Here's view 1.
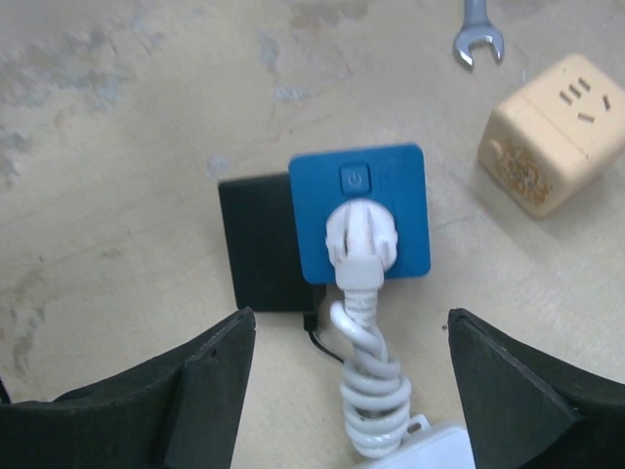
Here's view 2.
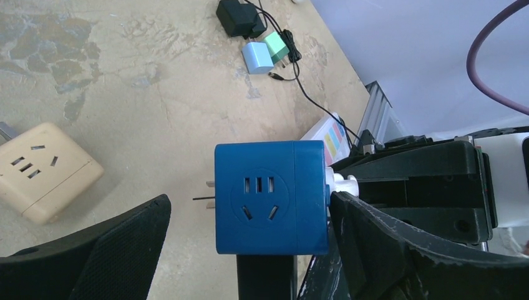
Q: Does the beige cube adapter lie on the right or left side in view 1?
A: Right.
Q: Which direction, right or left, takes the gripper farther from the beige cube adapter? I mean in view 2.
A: Right.
